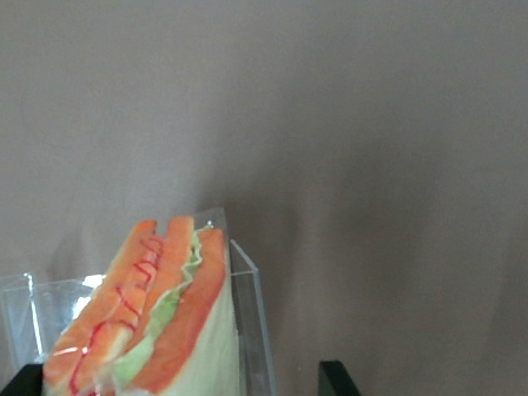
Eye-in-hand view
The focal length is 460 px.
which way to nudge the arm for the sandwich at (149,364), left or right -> Left
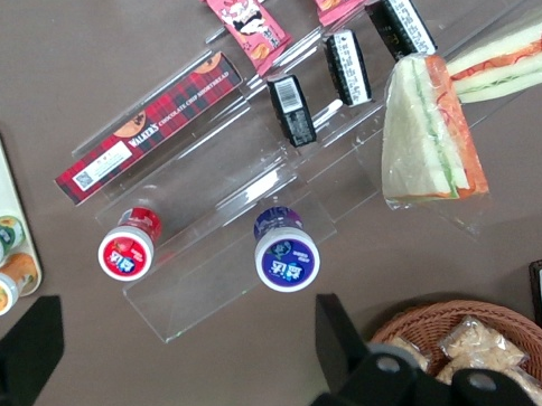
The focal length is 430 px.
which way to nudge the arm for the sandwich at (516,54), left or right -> Right
